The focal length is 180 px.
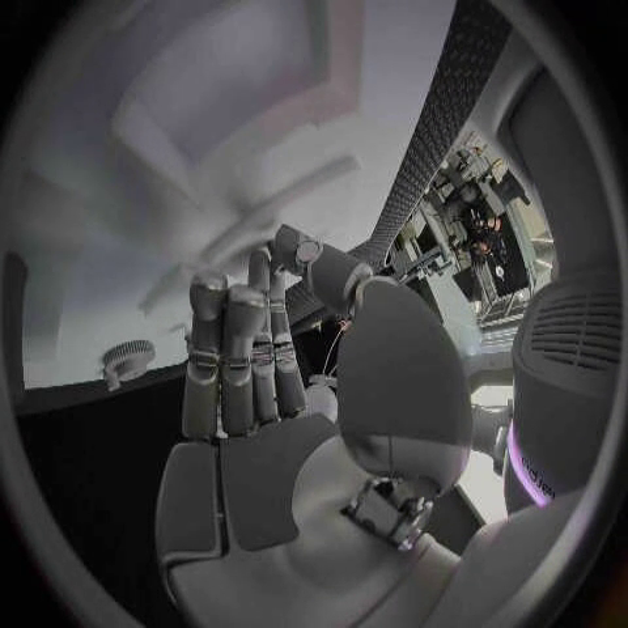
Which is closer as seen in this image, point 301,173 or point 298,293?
point 301,173

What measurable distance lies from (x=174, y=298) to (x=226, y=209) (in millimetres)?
82

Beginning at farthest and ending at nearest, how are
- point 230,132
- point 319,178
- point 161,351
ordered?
point 161,351 > point 319,178 > point 230,132

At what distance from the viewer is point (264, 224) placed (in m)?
0.106

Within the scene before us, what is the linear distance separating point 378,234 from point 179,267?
0.272 metres

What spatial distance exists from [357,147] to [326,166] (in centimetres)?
2.3

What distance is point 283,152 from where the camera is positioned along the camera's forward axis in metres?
0.071

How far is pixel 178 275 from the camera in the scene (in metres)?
0.102

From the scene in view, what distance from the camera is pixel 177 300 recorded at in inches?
4.79

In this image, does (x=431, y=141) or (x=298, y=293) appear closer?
(x=431, y=141)

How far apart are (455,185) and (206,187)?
2683 millimetres

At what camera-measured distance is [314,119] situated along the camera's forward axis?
6.2cm

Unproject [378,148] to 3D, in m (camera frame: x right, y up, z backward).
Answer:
(0.045, 0.087, -0.094)

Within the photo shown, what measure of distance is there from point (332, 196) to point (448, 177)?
2.653 meters

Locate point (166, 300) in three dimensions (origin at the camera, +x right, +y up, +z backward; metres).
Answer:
(-0.116, 0.007, -0.113)

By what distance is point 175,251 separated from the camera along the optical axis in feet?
0.278

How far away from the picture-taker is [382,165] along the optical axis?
11.1 cm

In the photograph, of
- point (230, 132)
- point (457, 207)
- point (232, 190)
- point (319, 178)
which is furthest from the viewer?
point (457, 207)

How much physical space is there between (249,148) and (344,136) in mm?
52

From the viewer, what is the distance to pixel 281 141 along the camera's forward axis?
0.066 m

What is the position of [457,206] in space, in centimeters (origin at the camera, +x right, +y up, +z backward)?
(186.2, 107.5, -163.8)

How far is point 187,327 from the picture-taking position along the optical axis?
178mm
